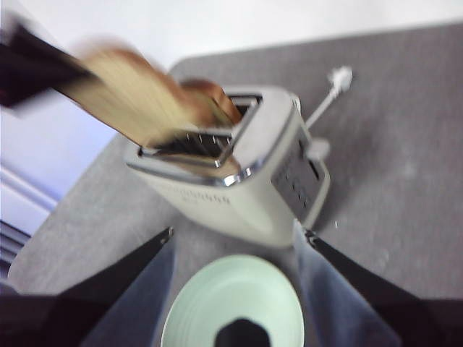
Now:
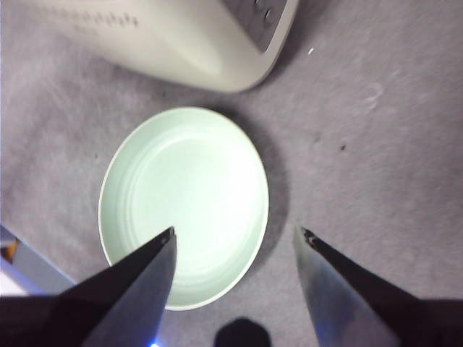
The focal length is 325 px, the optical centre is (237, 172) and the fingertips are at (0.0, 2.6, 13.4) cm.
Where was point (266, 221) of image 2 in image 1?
out of view
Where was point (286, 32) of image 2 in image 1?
[318, 211]
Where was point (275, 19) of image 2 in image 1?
[310, 203]
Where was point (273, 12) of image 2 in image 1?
[310, 199]
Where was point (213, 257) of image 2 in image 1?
out of view
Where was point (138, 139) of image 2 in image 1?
[201, 278]
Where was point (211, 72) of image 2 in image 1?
[266, 233]
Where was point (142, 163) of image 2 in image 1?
[202, 298]
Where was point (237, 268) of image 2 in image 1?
out of view
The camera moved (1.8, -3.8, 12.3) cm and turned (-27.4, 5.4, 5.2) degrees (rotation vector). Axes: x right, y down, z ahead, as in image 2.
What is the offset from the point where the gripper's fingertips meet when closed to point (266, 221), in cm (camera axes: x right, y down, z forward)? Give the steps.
Same point in image 1: out of view, so can't triangulate
Depth by eye ≈ 28.0 cm
Right of the camera = (x - centre x) × depth / focal length = (266 - 237) × 28.0 / 325 = 2.5 cm
Down from the camera = (y - centre y) × depth / focal length = (221 - 172) × 28.0 / 325 = 4.2 cm
Offset = (right, down, depth) - fingertips = (2.5, 4.2, 28.0) - (0.0, 2.6, 13.4) = (2.5, 1.6, 14.6) cm
Would closing now pinch that exact spot? no
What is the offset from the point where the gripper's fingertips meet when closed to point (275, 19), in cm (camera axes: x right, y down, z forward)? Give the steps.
Same point in image 1: (310, 203)
Lens distortion: small, but the point shifts too little to triangulate reliably
Depth by eye ≈ 28.2 cm
Right of the camera = (x - centre x) × depth / focal length = (275 - 237) × 28.2 / 325 = 3.3 cm
Down from the camera = (y - centre y) × depth / focal length = (19 - 172) × 28.2 / 325 = -13.3 cm
Offset = (right, down, depth) - fingertips = (3.3, -13.3, 28.2) - (0.0, 2.6, 13.4) = (3.3, -15.9, 14.8) cm
Would closing now pinch that exact spot? no
